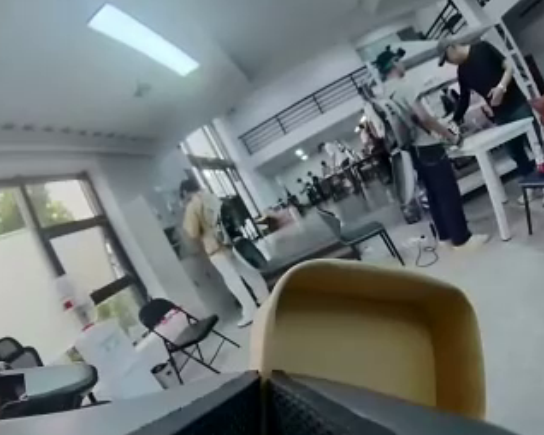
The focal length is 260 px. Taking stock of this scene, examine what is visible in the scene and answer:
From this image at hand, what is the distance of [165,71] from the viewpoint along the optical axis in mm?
2333

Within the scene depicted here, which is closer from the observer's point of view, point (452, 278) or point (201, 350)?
point (452, 278)

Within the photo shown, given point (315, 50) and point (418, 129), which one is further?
point (315, 50)

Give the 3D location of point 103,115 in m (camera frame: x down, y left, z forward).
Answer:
(-1.106, 1.758, 2.393)

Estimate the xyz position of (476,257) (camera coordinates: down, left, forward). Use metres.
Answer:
(0.246, -1.395, 1.497)

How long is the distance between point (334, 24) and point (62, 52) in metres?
3.030

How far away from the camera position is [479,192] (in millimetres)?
2466

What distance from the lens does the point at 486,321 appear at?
0.981 m

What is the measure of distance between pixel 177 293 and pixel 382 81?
3.192 meters

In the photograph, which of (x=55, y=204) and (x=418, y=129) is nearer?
(x=418, y=129)

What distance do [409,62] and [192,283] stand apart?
3.385 meters

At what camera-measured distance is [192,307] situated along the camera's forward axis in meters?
2.583

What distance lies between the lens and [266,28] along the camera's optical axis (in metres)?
2.517

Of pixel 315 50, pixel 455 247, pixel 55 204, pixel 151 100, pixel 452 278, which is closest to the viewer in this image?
pixel 452 278

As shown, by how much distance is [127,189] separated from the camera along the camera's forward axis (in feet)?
9.338

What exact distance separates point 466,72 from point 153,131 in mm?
3507

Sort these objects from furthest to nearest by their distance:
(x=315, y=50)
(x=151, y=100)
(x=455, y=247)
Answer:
(x=315, y=50)
(x=151, y=100)
(x=455, y=247)

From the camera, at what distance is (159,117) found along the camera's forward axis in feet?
10.080

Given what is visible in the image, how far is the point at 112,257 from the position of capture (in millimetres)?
2568

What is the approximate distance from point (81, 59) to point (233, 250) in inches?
83.37

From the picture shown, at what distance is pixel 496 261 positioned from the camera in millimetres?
1327

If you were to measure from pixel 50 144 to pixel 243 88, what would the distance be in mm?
2461

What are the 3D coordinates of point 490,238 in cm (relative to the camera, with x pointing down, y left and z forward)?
(12.3, -159.7, 158.1)
